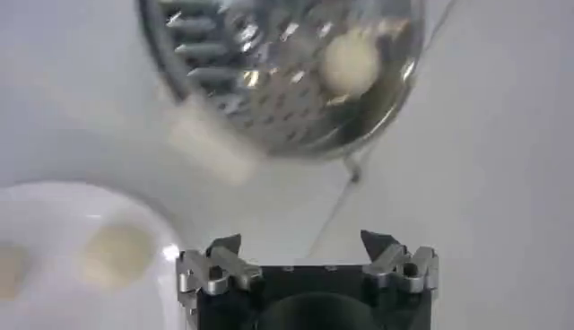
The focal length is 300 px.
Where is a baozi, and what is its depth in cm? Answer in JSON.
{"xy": [351, 61], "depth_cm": 35.7}
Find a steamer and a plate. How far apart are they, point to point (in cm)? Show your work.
Steamer: pixel (179, 62), depth ≈ 27.4 cm
Plate: pixel (44, 215), depth ≈ 34.9 cm
Offset in the image plane ≈ 24.5 cm
Depth offset = 34.9 - 27.4 = 7.5 cm
Straight-line distance = √(offset in the image plane² + depth offset²) = √(24.5² + 7.5²) = 25.6 cm
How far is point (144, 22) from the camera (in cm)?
25.9
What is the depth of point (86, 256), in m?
0.375
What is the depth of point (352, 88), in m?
0.370
